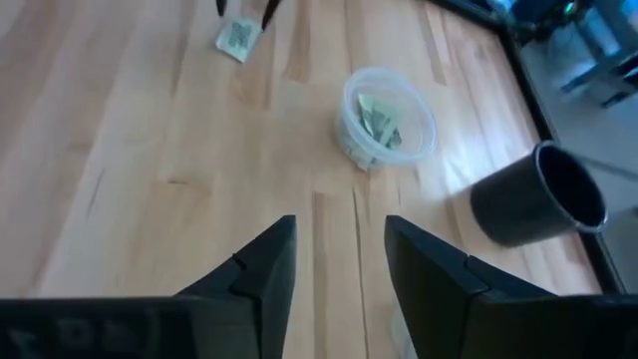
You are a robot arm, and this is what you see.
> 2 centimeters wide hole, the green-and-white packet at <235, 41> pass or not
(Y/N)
N
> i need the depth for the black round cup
31 centimeters
